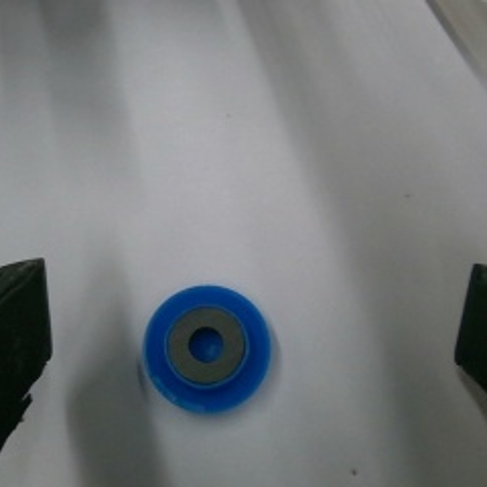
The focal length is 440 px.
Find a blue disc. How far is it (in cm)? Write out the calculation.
Pixel: (207, 360)
Edge pixels: (145, 350), (270, 350)
Apparent span = 270 - 145 = 125 px
Actual span ~ 2.8 cm
Depth = focal length * actual span / apparent span = 440 * 2.8 / 125 = 9.9 cm
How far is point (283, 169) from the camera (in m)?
0.129
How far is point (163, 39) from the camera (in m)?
0.153
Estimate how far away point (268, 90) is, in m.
0.142
